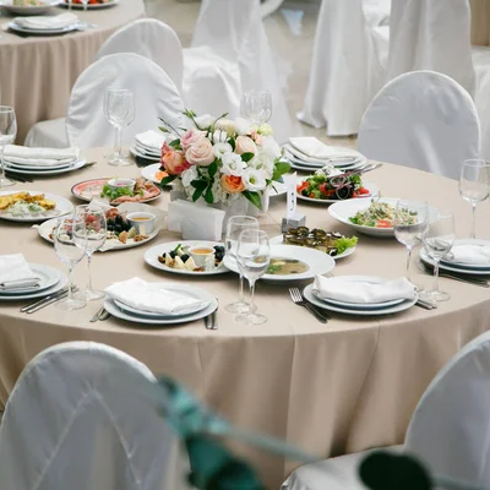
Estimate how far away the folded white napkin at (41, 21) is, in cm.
507.4
